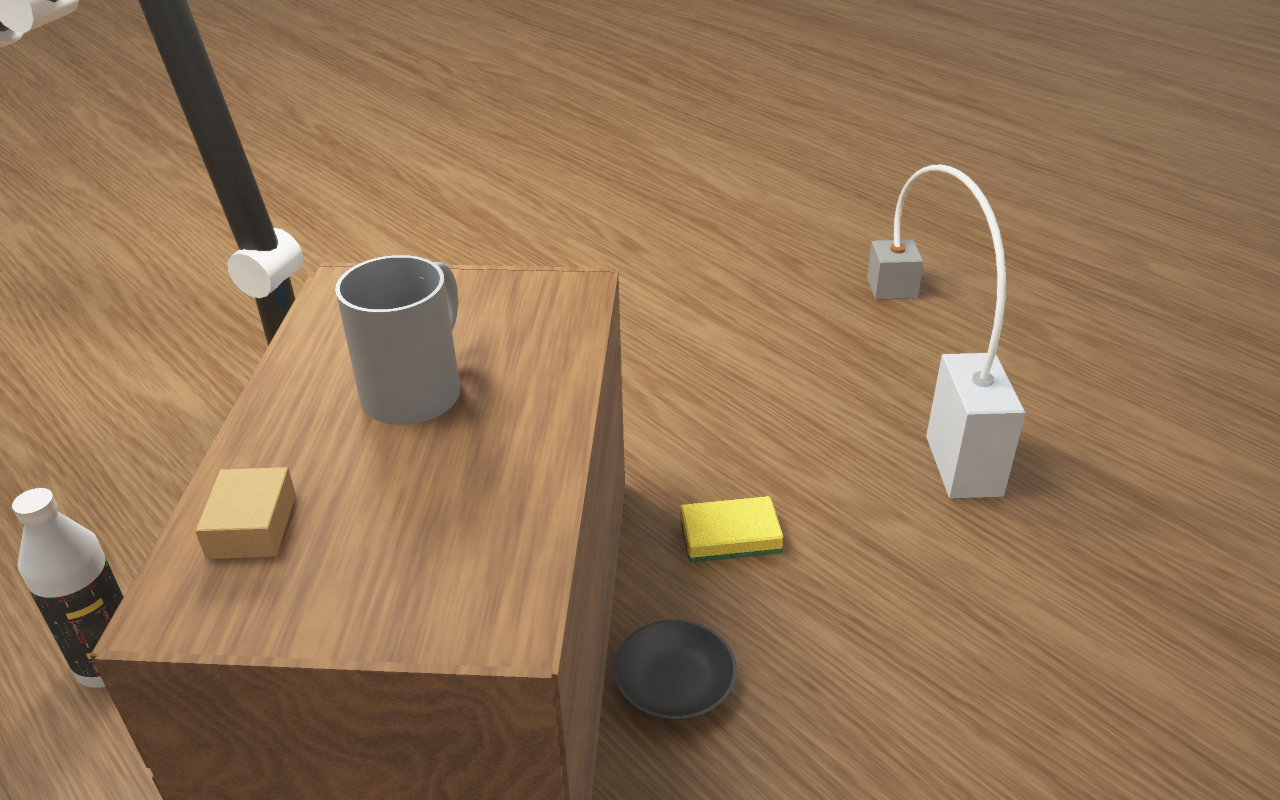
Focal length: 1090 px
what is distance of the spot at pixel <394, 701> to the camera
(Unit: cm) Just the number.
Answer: 67.2
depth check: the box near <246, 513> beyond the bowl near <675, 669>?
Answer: no
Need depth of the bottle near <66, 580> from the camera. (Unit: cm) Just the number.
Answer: 90.2
